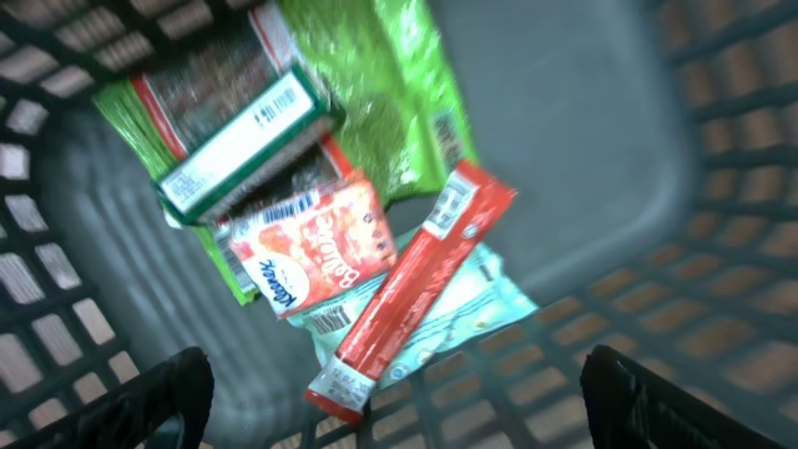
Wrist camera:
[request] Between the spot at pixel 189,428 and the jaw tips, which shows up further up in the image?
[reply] the jaw tips
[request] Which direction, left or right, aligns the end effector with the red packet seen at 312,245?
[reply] left
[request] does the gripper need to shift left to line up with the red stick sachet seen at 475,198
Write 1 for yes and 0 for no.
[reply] 0
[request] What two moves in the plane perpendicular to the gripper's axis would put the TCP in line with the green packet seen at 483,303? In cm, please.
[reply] right by 4.6; down by 6.4
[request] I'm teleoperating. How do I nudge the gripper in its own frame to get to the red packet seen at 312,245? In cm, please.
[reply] left by 4.2; down by 2.2; forward by 10.1
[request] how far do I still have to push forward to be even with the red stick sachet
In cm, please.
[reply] 11.8
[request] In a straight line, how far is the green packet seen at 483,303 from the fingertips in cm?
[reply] 13.6
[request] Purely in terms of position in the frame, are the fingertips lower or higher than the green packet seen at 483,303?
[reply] lower
